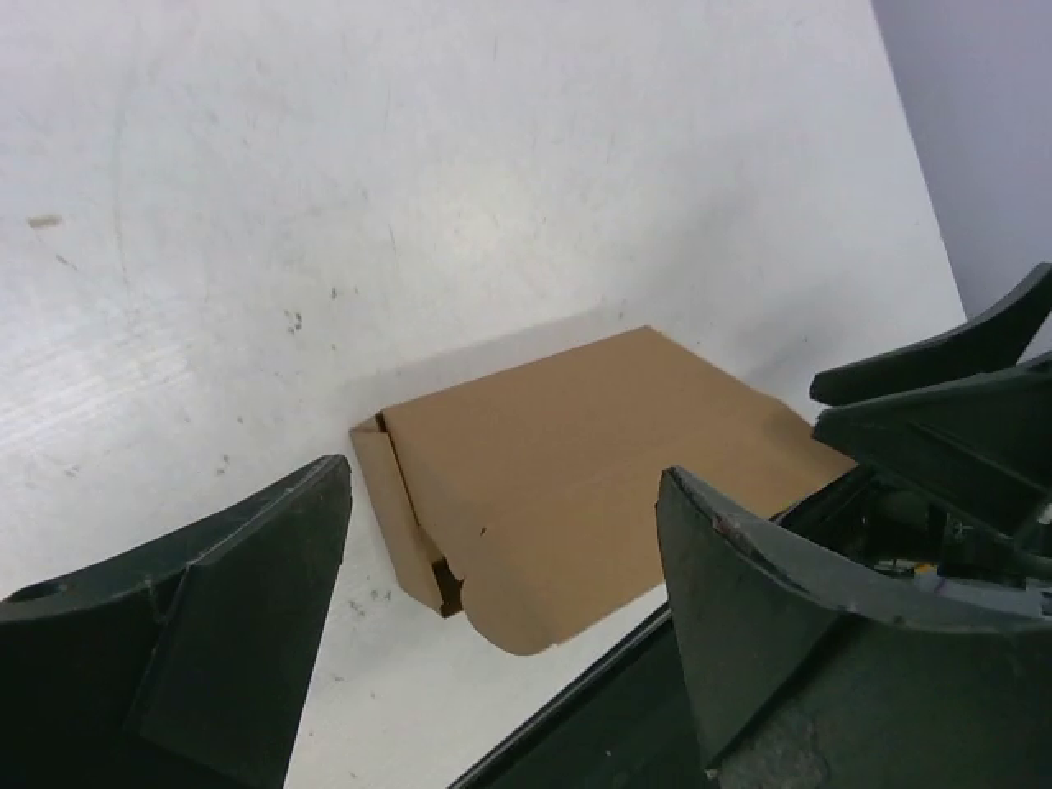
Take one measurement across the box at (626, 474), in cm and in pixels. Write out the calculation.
Actual size ≈ 21.5 cm
Edges: (391, 553), (798, 418)
Size in pixels = √((798 − 391)² + (553 − 418)²) = 429 px
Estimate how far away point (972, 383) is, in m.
0.24
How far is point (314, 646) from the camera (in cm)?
12.7
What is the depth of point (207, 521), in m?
0.10
